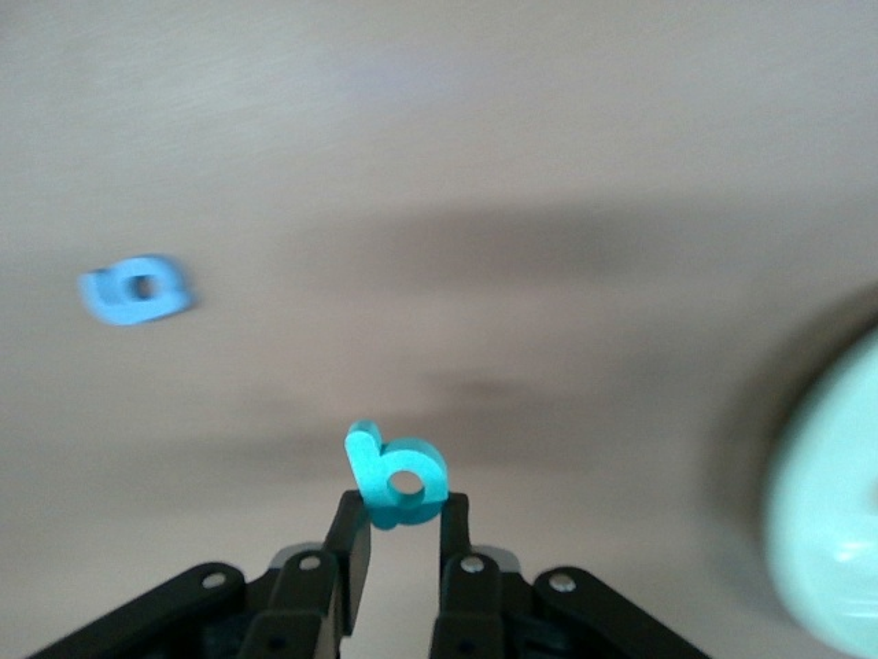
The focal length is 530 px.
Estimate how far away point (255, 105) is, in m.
0.19
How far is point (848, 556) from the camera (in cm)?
25.7
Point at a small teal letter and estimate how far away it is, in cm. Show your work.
Position in the image: (376, 460)
Opposite edges: (356, 483), (441, 455)
Apparent span = √((441 - 356)² + (483 - 455)²) = 89 px
Real span ≈ 2.5 cm
Distance = focal length · real span / apparent span = 530 · 2.5 / 89 = 14.9 cm
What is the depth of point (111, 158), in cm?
19.2
